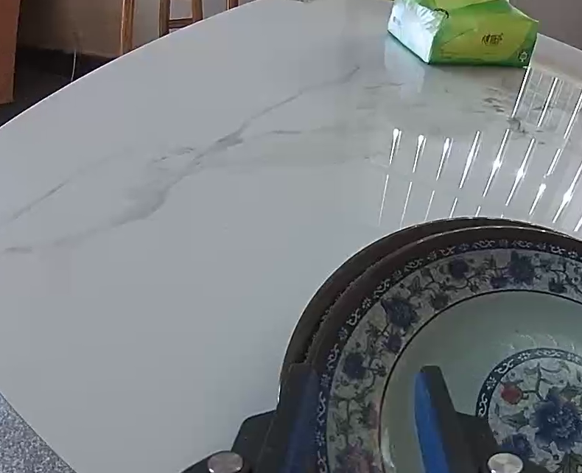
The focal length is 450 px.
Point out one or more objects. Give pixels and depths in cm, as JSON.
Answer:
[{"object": "blue-and-white floral ceramic plate", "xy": [527, 397], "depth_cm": 15.3}, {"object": "white marble counter", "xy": [195, 191], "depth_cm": 26.1}]

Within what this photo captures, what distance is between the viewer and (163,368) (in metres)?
0.179

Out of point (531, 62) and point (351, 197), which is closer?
point (351, 197)

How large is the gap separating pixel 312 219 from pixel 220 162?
0.254ft

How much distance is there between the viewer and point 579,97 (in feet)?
1.286

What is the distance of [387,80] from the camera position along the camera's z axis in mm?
374

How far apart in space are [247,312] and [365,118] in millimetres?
186

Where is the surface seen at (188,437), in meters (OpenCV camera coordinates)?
(-0.041, 0.075, 0.158)

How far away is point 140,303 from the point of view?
0.667 ft

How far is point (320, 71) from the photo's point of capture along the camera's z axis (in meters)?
0.383

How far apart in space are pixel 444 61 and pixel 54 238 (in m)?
0.371

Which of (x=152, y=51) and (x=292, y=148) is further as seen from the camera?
(x=152, y=51)

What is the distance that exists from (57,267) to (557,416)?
24.8cm

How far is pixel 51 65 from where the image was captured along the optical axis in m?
2.027

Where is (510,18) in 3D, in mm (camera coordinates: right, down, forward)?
(216, -229, 386)

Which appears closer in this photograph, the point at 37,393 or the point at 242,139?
the point at 37,393

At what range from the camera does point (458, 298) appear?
18.2cm

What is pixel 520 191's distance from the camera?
26.6cm
